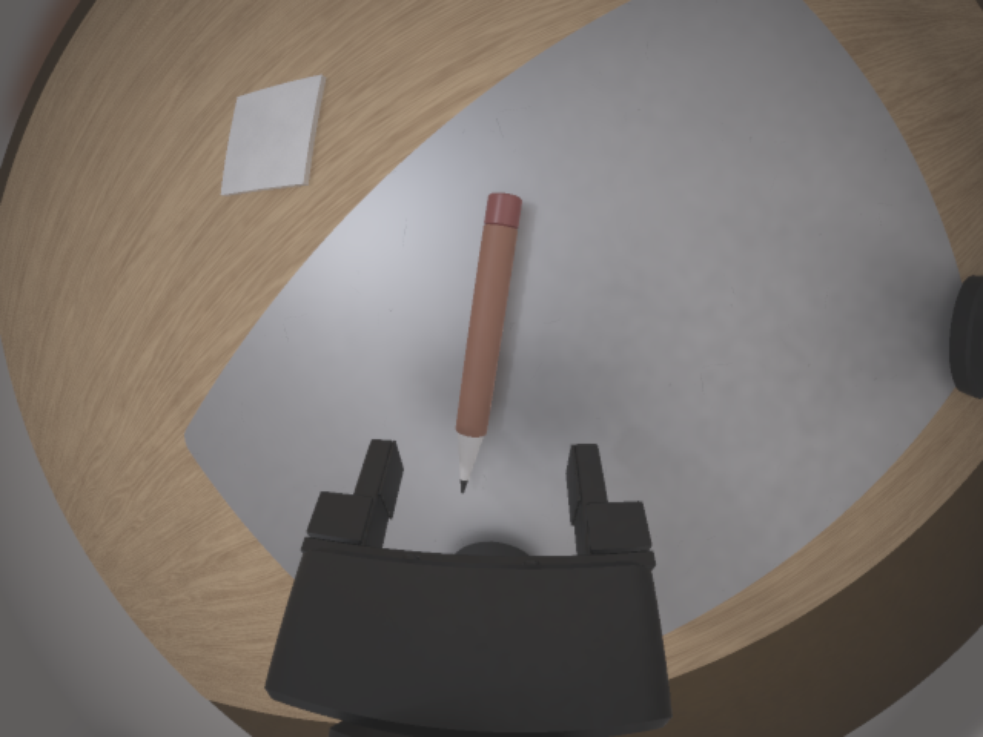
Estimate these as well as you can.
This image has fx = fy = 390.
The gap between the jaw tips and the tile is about 8.2 inches.
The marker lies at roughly 6.7 inches from the camera.
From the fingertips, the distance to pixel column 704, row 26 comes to 9.7 inches.
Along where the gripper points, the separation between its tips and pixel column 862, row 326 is 1.8 inches.
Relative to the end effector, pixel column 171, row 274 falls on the left.
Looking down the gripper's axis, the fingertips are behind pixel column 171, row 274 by 3.9 inches.
